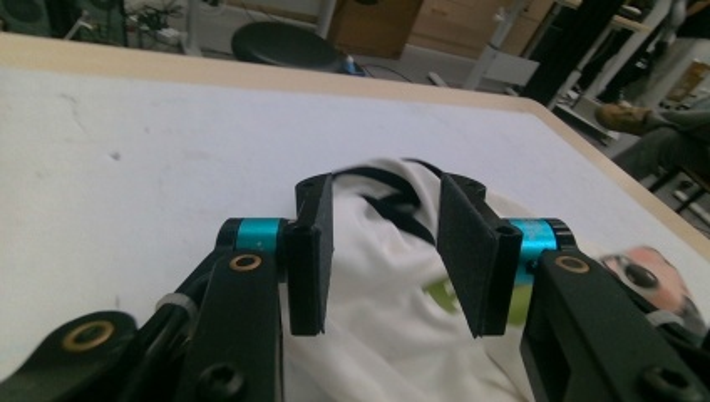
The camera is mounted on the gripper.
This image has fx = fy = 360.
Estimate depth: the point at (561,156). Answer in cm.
About 45.1 centimeters
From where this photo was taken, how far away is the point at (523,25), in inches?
About 110.0 inches
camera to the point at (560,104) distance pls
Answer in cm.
About 259.7 centimeters
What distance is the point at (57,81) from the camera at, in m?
About 0.251 meters
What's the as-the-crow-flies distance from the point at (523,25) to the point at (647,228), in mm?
About 2946 millimeters
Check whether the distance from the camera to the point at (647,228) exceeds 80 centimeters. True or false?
False
